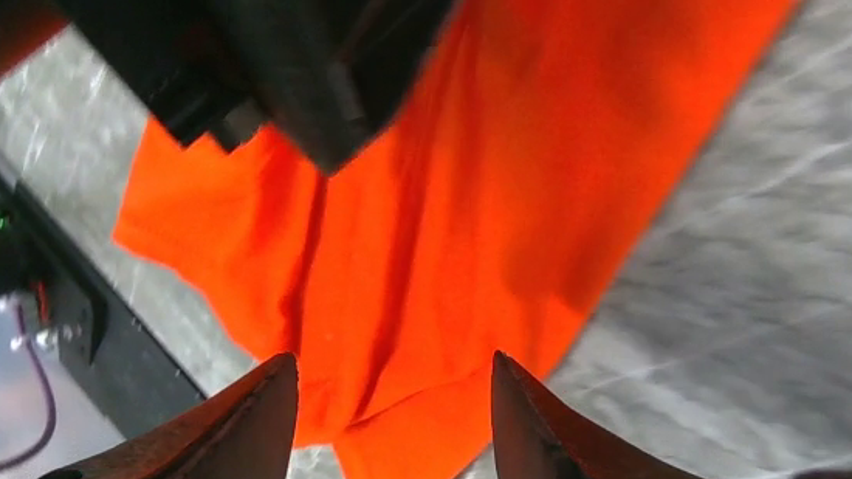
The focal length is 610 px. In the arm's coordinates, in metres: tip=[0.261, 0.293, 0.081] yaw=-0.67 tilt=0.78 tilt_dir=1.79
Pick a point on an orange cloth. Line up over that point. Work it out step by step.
Orange cloth: pixel (598, 45)
Going straight down, the gripper lands at: (517, 288)
Gap right in the picture ≈ 0.018 m
Gap up in the picture ≈ 0.072 m
Picture right, in the arm's axes = (cos(yaw), sin(yaw)) = (cos(-0.67), sin(-0.67)) = (0.784, -0.621)
Picture up, in the arm's axes = (-sin(yaw), cos(yaw)) = (0.621, 0.784)
Move = gap right · picture right + gap up · picture up = 0.018 · (0.784, -0.621) + 0.072 · (0.621, 0.784) = (0.059, 0.045) m
Goal = tip + move = (0.261, 0.293) + (0.059, 0.045) = (0.320, 0.338) m
Distance to move = √(0.059² + 0.045²) = 0.074 m
Already lined up (within 0.02 m)? 0.074 ≥ 0.02, so no
